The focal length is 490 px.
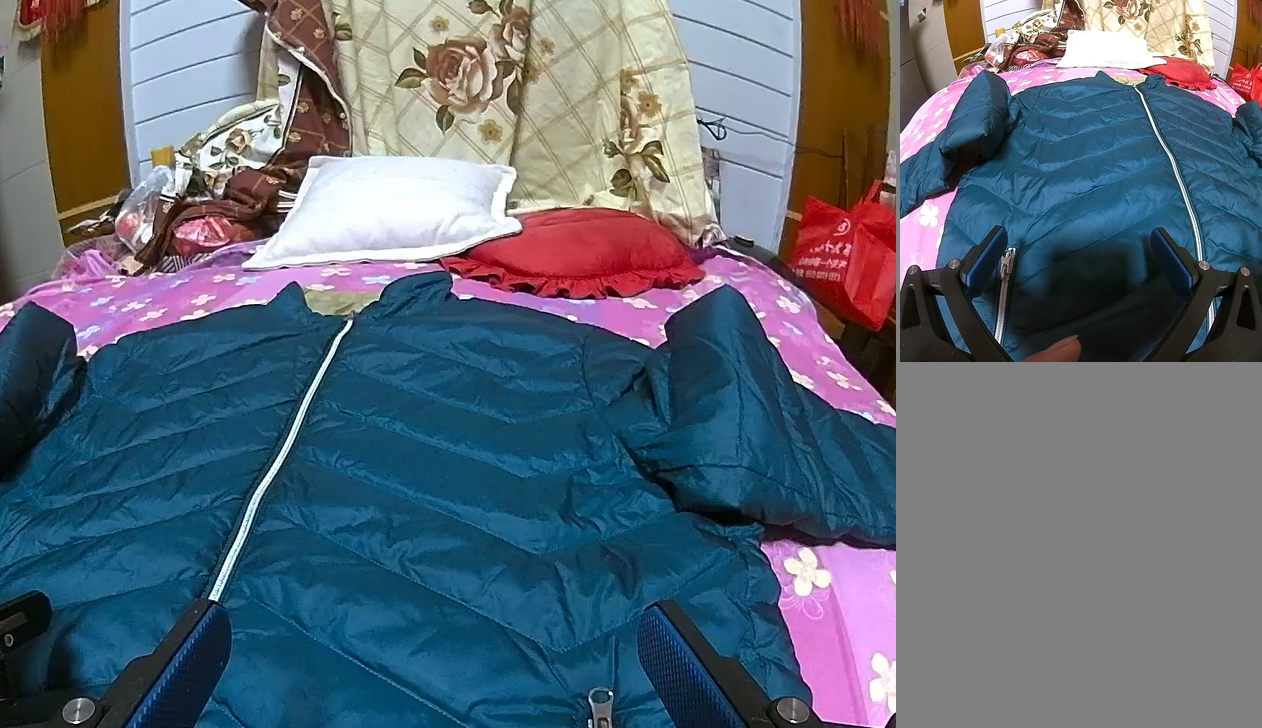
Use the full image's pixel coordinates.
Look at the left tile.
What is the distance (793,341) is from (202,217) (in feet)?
3.399

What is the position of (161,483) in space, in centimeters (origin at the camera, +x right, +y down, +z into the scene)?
(-17.6, 6.6, 25.7)

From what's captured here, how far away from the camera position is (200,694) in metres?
0.075

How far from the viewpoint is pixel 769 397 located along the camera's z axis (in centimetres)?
27.4

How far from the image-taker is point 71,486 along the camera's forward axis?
0.251m

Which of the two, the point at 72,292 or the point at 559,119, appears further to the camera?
the point at 559,119

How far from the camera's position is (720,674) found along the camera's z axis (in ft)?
0.220

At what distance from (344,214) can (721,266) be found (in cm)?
65.4

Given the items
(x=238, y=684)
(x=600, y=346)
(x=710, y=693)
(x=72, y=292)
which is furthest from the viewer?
(x=72, y=292)

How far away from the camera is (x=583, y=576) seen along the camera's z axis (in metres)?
0.202

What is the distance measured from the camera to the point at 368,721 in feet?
0.454

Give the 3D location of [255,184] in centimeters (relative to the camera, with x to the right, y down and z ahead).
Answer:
(-37.5, -37.7, 89.0)

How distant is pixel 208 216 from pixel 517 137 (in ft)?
2.125

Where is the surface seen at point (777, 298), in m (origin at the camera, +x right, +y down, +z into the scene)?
(0.515, -0.130, 0.646)

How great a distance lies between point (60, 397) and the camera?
0.324 m

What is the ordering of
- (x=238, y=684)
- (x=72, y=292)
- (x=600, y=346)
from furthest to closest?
1. (x=72, y=292)
2. (x=600, y=346)
3. (x=238, y=684)

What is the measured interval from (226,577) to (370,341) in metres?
0.251

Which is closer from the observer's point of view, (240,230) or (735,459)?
(735,459)

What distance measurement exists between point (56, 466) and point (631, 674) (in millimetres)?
388

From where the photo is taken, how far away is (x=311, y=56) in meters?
0.833

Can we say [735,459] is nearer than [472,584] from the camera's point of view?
No

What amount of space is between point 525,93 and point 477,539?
3.192ft

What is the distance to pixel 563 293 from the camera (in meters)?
0.610
